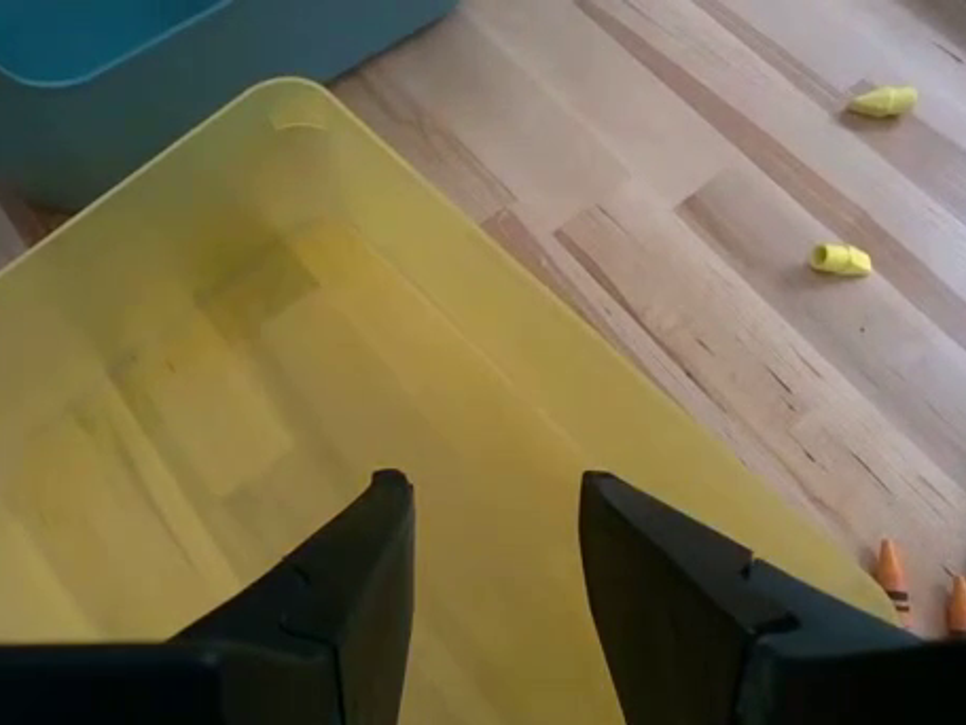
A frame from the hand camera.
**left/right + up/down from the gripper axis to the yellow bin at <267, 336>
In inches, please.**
3.1in left, 0.9in down

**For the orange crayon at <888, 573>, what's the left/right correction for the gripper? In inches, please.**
5.5in right

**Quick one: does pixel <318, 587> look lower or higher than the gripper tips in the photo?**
lower

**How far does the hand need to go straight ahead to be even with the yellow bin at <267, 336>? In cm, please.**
16.3cm

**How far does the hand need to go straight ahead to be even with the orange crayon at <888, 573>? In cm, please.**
9.8cm

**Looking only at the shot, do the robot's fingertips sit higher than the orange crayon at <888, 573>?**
yes

